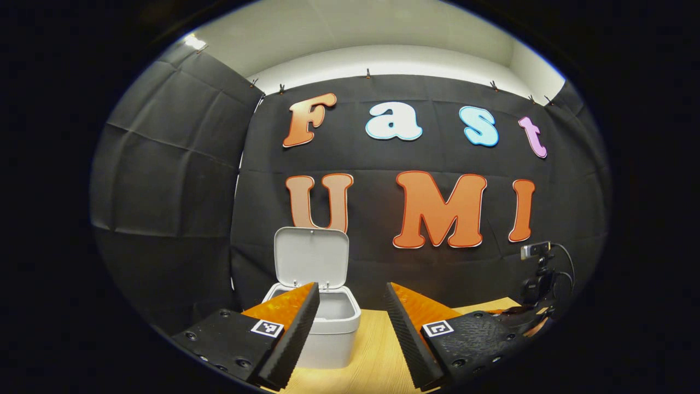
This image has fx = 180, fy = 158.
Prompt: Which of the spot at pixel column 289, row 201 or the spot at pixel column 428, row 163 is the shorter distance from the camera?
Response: The spot at pixel column 428, row 163

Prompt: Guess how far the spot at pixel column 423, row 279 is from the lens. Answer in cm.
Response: 61.9 centimetres

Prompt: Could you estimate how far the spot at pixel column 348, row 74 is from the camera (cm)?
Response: 91.2 centimetres

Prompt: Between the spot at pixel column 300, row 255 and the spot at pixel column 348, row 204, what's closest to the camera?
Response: The spot at pixel column 300, row 255

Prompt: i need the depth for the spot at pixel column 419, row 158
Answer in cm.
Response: 66.9 centimetres

